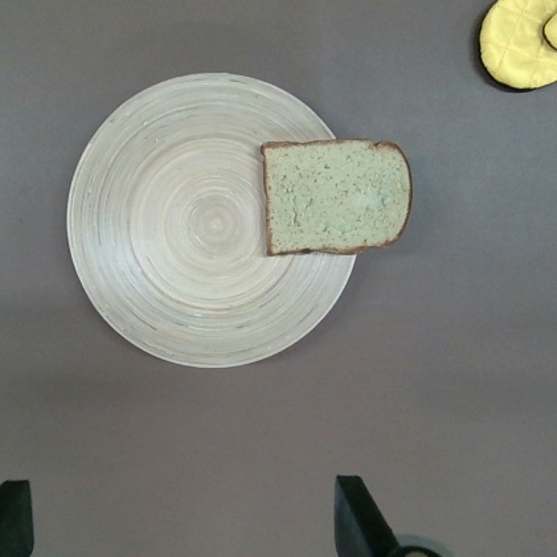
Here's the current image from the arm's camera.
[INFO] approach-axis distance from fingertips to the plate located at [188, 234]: 40.3 cm.
